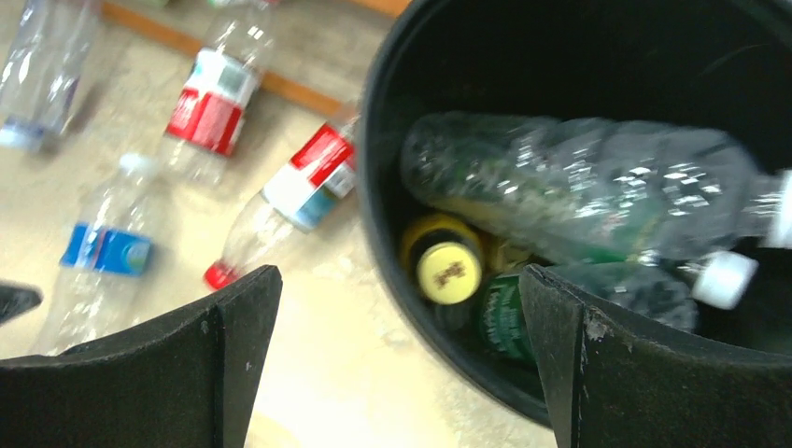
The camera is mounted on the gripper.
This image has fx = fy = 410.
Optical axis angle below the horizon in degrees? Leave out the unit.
76
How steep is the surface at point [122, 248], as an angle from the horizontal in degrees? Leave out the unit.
57
